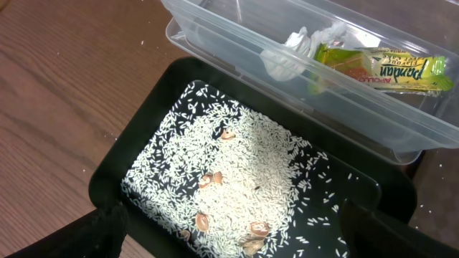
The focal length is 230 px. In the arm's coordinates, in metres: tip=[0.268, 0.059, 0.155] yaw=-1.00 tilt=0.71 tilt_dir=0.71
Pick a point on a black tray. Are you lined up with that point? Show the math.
Black tray: pixel (187, 70)
Spot straight below the gripper: (246, 197)
Gap right in the picture ≈ -0.067 m
Gap up in the picture ≈ 0.143 m
Picture right, in the arm's axes = (cos(yaw), sin(yaw)) = (cos(-1.00), sin(-1.00)) = (0.540, -0.841)
Picture up, in the arm's axes = (-sin(yaw), cos(yaw)) = (0.841, 0.540)
Move = gap right × picture right + gap up × picture up = -0.067 × (0.540, -0.841) + 0.143 × (0.841, 0.540) = (0.084, 0.134) m
New position = tip + move = (0.268, 0.059) + (0.084, 0.134) = (0.352, 0.193) m
Distance to move = √(0.084² + 0.134²) = 0.158 m
Lined up (within 0.02 m)? 0.158 ≥ 0.02, so no
